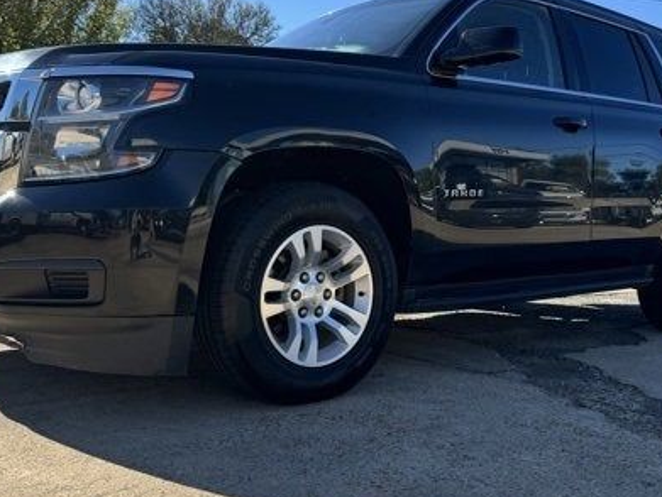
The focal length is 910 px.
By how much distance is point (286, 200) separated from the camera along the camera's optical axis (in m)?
3.70

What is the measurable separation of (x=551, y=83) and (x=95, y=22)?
26.6m

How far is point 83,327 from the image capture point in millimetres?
3374

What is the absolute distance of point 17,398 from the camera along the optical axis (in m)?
3.94

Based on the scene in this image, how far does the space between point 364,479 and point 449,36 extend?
2.37 m

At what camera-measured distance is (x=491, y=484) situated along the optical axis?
9.78ft

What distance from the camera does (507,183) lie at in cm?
453

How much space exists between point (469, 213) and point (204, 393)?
1.50 meters

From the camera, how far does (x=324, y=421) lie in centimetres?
360

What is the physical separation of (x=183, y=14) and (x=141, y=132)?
39.8 metres

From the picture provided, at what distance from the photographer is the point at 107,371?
349cm

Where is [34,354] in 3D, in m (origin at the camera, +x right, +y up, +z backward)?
(-1.11, -0.40, -3.51)

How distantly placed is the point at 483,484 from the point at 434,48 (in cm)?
223

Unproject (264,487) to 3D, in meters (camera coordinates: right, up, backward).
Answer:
(-0.21, -0.77, -2.94)

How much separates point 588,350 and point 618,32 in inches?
82.3

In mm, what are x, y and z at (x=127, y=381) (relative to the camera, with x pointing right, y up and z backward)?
(-927, -609, -4249)

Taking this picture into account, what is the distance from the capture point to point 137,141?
11.0ft

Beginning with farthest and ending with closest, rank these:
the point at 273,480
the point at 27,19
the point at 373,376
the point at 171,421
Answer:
the point at 27,19 → the point at 373,376 → the point at 171,421 → the point at 273,480

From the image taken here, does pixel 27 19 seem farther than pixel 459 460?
Yes

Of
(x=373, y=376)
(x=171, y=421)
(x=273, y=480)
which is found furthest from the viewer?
(x=373, y=376)

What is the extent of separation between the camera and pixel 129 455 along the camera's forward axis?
10.6 feet

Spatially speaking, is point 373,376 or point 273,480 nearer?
point 273,480

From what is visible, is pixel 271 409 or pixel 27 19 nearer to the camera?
pixel 271 409
